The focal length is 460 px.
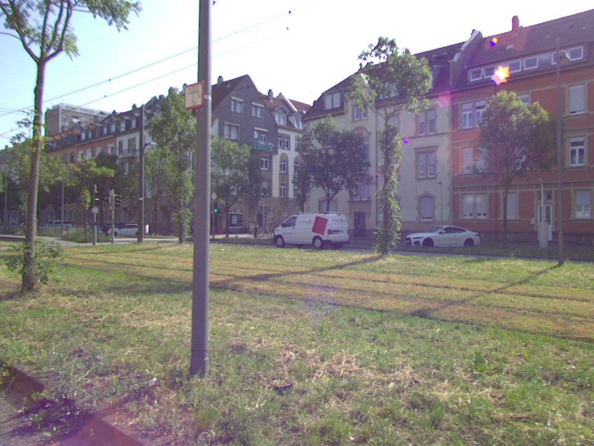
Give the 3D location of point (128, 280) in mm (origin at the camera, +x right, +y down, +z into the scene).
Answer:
(-3916, 1306, 11148)

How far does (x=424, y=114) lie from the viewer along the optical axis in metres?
37.5

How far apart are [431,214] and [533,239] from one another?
8.41m

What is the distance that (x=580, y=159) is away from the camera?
29.5 meters

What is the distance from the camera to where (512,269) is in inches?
462

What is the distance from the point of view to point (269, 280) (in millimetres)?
11327

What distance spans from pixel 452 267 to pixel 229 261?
789 cm

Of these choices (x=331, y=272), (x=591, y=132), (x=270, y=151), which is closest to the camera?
(x=331, y=272)

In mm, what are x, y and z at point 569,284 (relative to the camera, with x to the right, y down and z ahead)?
(5979, 1316, 9557)

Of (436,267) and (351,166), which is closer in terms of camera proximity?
(436,267)

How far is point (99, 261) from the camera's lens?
57.5ft

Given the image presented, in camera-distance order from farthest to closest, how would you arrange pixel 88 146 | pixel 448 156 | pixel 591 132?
pixel 88 146 → pixel 448 156 → pixel 591 132

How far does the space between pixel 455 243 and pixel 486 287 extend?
17577 millimetres

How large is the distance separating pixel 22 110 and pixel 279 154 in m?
58.7

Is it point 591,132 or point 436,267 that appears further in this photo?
point 591,132

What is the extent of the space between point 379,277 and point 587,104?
2646 cm

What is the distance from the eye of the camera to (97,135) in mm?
81963

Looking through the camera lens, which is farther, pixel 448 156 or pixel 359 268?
pixel 448 156

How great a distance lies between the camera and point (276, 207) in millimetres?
65829

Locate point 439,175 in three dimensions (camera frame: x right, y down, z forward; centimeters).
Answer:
(1176, -380, 3651)

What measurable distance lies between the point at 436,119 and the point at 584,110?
11.0 metres

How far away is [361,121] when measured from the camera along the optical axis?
4175 cm

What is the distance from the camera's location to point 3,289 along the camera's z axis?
9.17 metres
